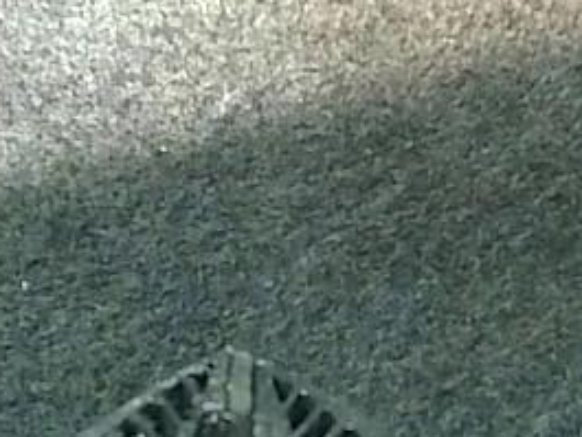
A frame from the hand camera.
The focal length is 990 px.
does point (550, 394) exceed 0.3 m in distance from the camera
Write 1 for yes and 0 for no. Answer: 0
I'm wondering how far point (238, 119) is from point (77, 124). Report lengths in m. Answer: about 0.025 m
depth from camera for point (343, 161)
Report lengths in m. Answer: about 0.148 m
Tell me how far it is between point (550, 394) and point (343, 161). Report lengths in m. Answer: about 0.044 m
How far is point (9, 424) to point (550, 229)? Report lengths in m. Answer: about 0.085 m
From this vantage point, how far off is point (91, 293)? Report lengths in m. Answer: about 0.149 m
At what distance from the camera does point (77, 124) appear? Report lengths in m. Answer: about 0.152 m
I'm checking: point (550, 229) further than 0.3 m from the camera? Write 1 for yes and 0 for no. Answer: 0
